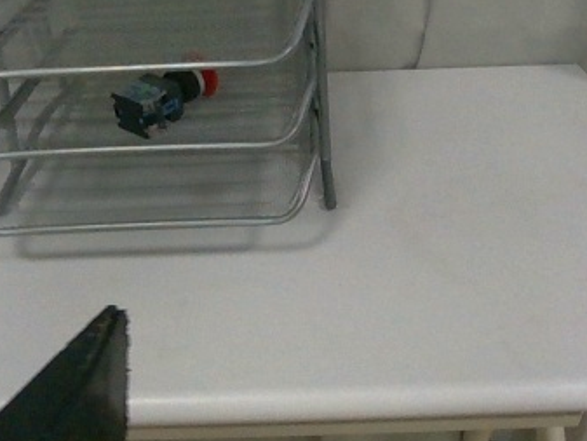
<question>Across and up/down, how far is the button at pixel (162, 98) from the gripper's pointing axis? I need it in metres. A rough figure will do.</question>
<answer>You'd move 0.10 metres to the left and 0.15 metres down.</answer>
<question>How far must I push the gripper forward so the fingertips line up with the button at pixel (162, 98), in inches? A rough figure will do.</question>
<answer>Around 15 inches to go.</answer>
